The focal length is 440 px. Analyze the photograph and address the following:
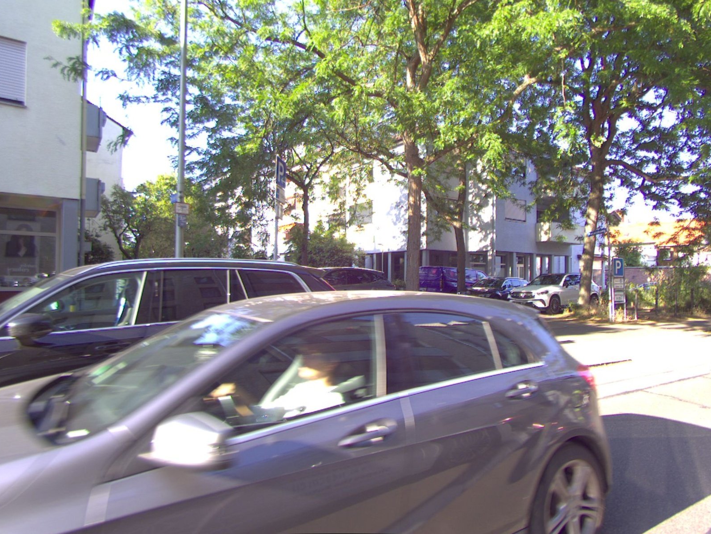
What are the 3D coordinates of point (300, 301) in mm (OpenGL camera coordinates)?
(-343, -208, -2719)

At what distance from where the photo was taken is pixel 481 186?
2259 cm

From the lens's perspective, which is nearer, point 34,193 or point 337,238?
point 34,193

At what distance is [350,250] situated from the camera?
95.9ft

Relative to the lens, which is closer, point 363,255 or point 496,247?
point 496,247

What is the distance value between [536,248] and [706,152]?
15.2m

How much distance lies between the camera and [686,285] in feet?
73.5

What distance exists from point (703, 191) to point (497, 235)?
1061 cm

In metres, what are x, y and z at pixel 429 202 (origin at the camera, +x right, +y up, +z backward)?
(3.70, 3.11, -22.01)

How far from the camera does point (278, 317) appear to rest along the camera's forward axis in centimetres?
293

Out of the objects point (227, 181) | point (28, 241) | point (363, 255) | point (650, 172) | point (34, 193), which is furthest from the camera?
point (363, 255)

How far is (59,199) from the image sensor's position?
34.7 feet

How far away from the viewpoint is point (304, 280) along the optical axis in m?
4.55

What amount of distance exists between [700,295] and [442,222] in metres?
11.6

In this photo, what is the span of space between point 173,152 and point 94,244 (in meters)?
17.0

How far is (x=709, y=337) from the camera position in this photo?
1122 cm

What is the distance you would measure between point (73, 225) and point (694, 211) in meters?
23.7

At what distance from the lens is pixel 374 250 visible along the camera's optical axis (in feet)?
99.4

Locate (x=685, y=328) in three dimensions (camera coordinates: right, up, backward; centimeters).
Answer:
(911, -164, -1229)

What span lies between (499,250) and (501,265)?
3.32 ft

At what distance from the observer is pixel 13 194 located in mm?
10962

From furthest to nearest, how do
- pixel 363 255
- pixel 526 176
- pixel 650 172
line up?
pixel 363 255 → pixel 526 176 → pixel 650 172

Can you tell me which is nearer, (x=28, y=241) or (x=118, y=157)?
(x=28, y=241)
